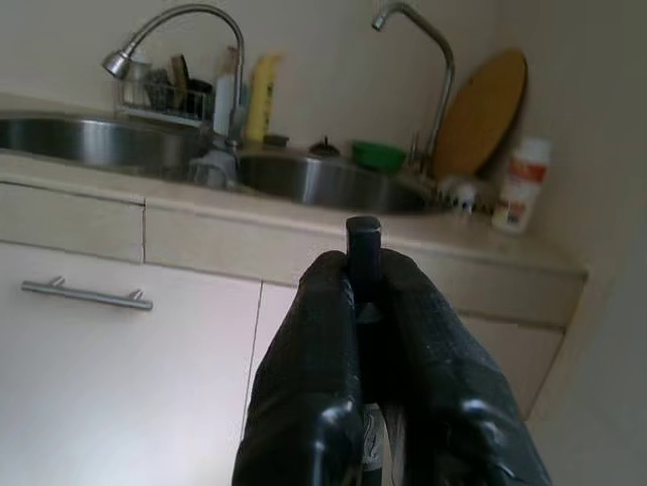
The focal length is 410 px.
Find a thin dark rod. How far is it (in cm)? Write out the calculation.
Pixel: (363, 243)
Edge pixels: (363, 216), (363, 299)
Size in pixels = 299 − 216 = 83 px
Physical size ≈ 1.7 cm
Distance from the camera = focal length × physical size / size in pixels = 410 × 1.7 / 83 = 8.4 cm
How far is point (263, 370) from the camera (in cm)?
6.9
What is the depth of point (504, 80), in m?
0.768
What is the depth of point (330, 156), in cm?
93.8
